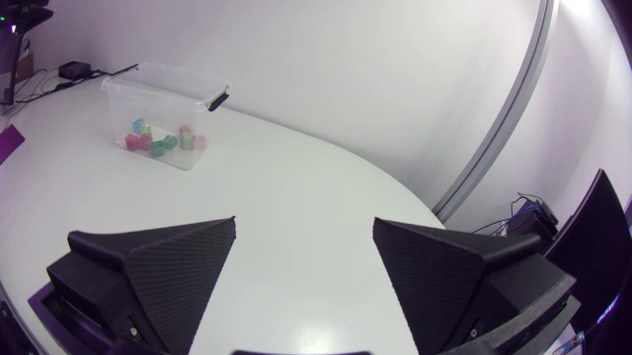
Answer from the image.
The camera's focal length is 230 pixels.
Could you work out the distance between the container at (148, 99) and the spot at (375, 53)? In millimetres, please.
About 636 millimetres.
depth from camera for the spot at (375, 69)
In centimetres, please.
Close to 65.4 centimetres.
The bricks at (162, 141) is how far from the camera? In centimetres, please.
40.6 centimetres.
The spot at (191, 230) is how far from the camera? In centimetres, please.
It's 6.8 centimetres away.
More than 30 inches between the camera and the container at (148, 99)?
No.
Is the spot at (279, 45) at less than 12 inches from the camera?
No.
